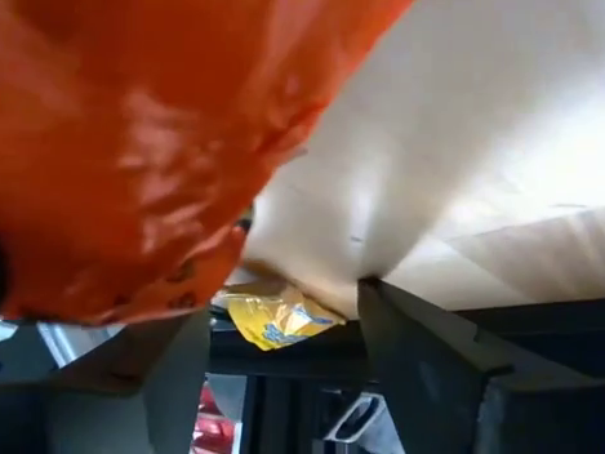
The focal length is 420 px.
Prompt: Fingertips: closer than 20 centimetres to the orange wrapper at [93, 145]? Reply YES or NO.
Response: YES.

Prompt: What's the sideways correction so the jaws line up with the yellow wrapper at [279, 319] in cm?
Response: Left 0.4 centimetres.

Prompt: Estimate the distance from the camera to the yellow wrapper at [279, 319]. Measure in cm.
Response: Approximately 11.5 centimetres.

